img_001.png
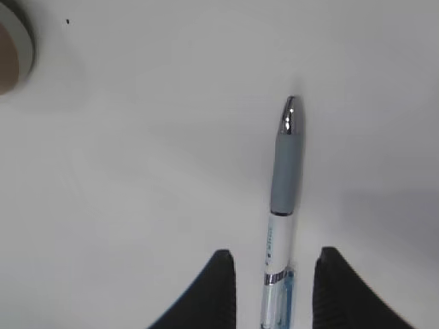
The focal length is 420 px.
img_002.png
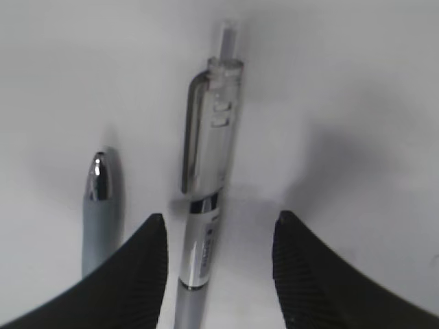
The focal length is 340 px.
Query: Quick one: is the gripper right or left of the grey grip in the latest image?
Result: right
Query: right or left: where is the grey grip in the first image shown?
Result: right
